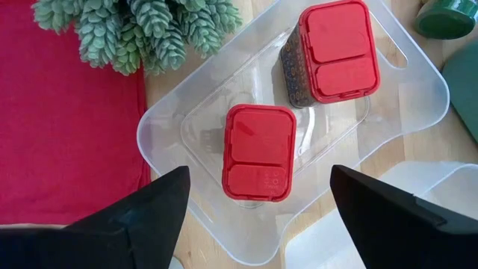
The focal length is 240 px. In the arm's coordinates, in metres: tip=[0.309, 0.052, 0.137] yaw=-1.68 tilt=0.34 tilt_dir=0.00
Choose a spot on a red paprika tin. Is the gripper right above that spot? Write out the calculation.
Red paprika tin: at (259, 135)
Going straight down, the gripper lands at: (257, 158)
Error right in the picture ≈ 0.001 m
Error up in the picture ≈ 0.015 m
Picture right, in the arm's axes = (cos(yaw), sin(yaw)) = (cos(-1.68), sin(-1.68)) = (-0.109, -0.994)
Picture up, in the arm's axes = (-sin(yaw), cos(yaw)) = (0.994, -0.109)
Move = error right × picture right + error up × picture up = 0.001 × (-0.109, -0.994) + 0.015 × (0.994, -0.109) = (0.015, -0.003) m
Target = tip + move = (0.309, 0.052) + (0.015, -0.003) = (0.324, 0.049) m
Length of the move = √(0.015² + (-0.003)²) = 0.015 m
Lined up (within 0.02 m)? 0.015 < 0.02, so yes
